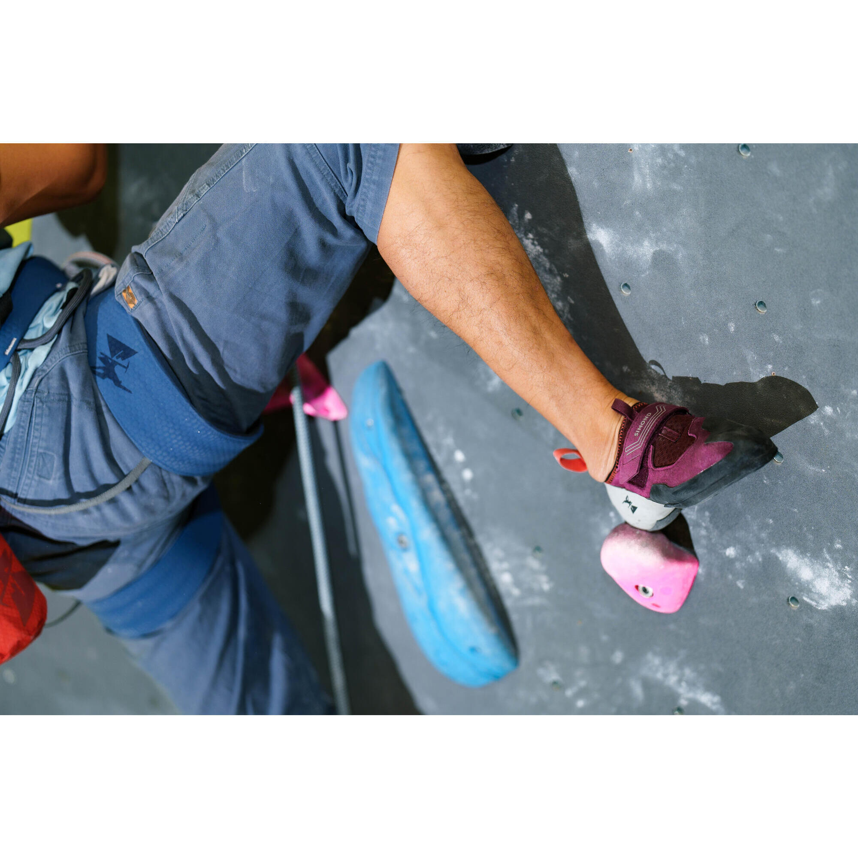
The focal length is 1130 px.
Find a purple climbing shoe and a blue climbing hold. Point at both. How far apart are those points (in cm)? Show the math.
Purple climbing shoe: at (682, 454), depth ≈ 153.6 cm
Blue climbing hold: at (425, 540), depth ≈ 208.1 cm
Offset in the image plane ≈ 39.0 cm
Depth offset = 208.1 - 153.6 = 54.5 cm
Total distance = √(offset in the image plane² + depth offset²) = √(39.0² + 54.5²) = 67.0 cm
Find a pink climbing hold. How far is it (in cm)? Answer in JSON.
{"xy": [649, 567], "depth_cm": 173.4}
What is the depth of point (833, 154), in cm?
154.9
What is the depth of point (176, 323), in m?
1.75
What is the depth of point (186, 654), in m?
2.27
